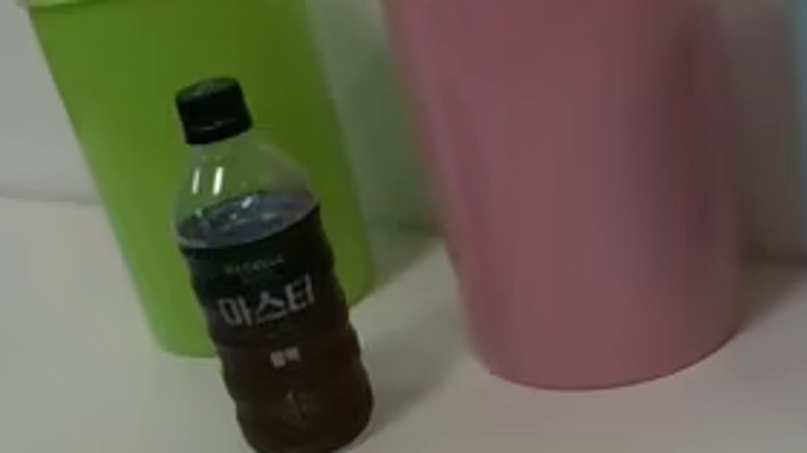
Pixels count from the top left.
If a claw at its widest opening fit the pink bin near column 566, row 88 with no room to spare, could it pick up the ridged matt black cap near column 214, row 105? Yes.
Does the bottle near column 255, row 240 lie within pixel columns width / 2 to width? No.
